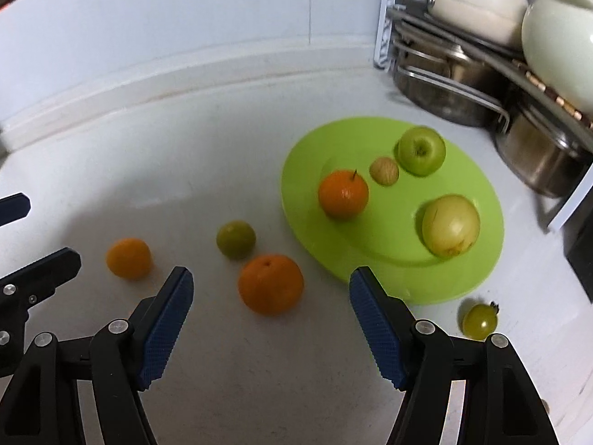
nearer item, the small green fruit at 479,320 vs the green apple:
small green fruit
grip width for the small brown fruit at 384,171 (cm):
2.8
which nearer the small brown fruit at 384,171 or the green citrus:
green citrus
